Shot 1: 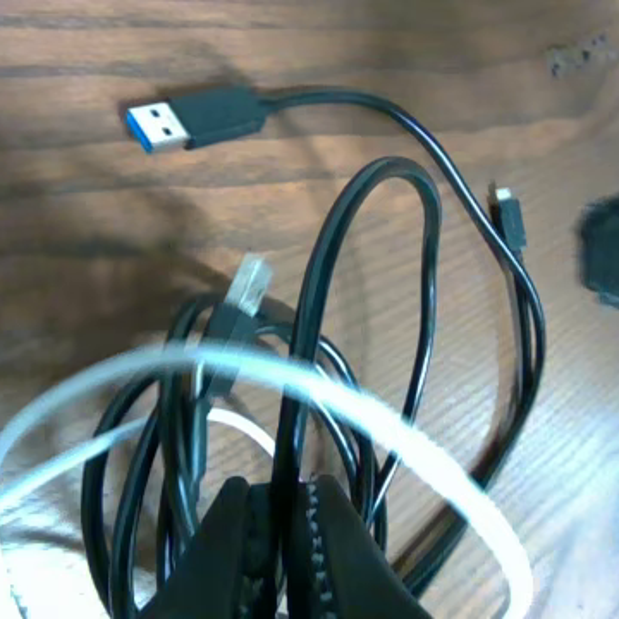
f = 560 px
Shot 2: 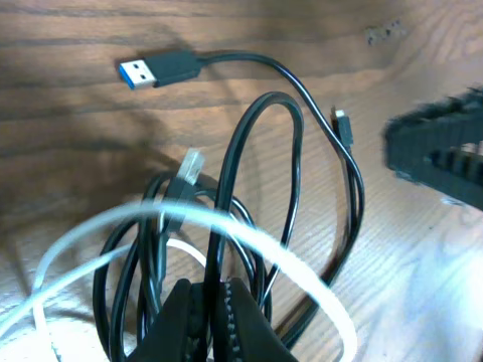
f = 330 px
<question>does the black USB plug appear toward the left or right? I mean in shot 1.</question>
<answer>left</answer>
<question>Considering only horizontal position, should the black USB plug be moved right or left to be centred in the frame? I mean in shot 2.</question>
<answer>right</answer>
